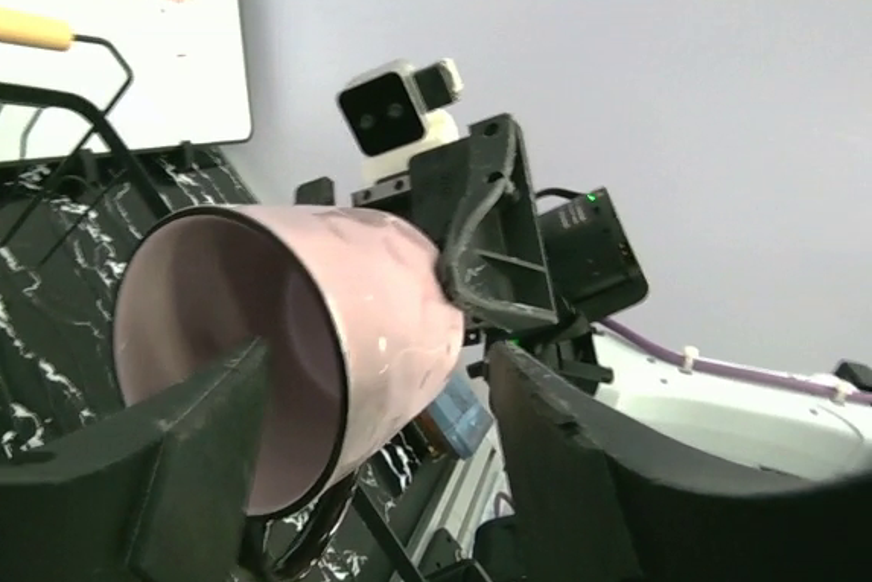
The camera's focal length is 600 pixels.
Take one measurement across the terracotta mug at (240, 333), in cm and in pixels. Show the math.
Actual size ≈ 9.2 cm
Opposite edges: (132, 254), (386, 440)
Size in pixels = √((386 - 132)² + (440 - 254)²) = 315 px
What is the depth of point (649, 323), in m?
0.740
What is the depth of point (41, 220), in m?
0.516
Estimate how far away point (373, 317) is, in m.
0.160
